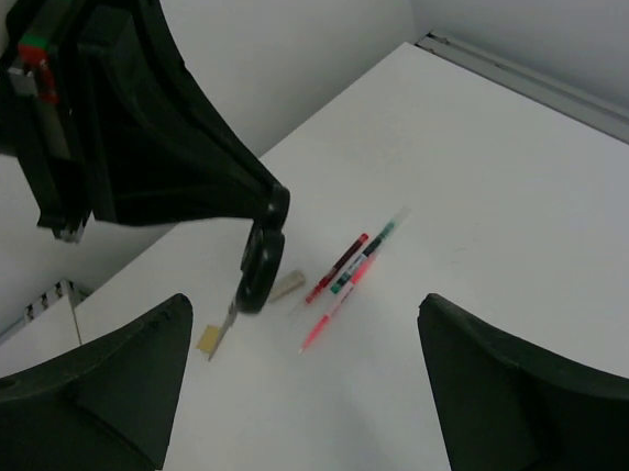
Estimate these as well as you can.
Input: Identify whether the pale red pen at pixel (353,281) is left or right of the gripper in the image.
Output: Should be right.
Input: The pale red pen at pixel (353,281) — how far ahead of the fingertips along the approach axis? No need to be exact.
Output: That'd be 22 centimetres.
